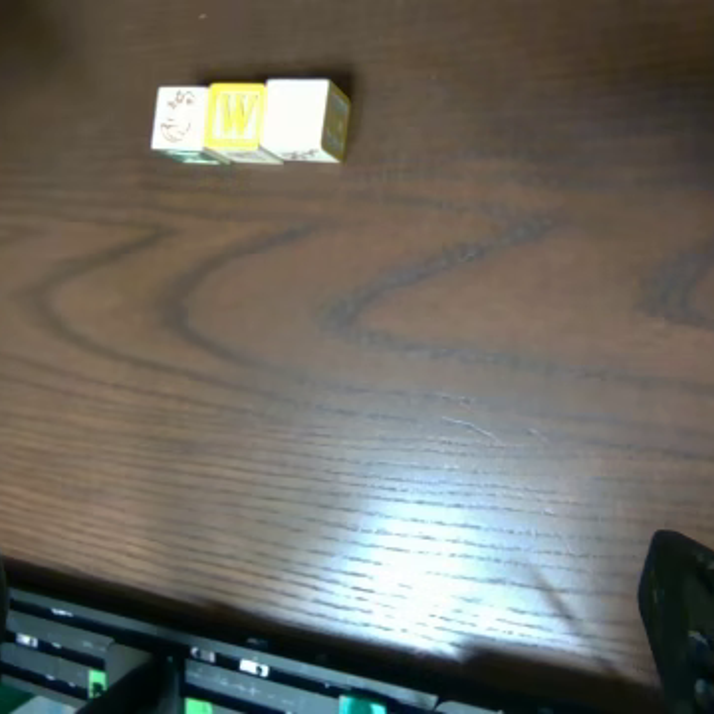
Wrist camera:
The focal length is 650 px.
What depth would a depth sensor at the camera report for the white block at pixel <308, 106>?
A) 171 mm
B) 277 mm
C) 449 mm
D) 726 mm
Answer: B
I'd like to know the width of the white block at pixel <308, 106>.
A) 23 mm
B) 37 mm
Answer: B
